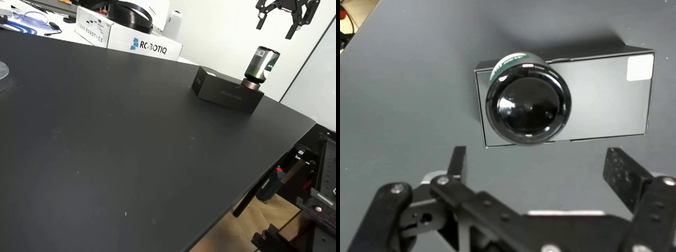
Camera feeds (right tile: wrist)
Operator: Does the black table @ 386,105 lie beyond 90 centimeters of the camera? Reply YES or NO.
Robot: NO.
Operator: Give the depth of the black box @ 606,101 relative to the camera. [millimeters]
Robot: 311 millimeters.
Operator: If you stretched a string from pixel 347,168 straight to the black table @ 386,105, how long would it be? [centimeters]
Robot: 14.5 centimeters.
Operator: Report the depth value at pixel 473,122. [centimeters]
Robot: 40.0 centimeters.
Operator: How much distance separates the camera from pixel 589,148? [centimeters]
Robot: 42.0 centimeters.
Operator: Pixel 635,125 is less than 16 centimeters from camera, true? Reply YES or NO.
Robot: NO.
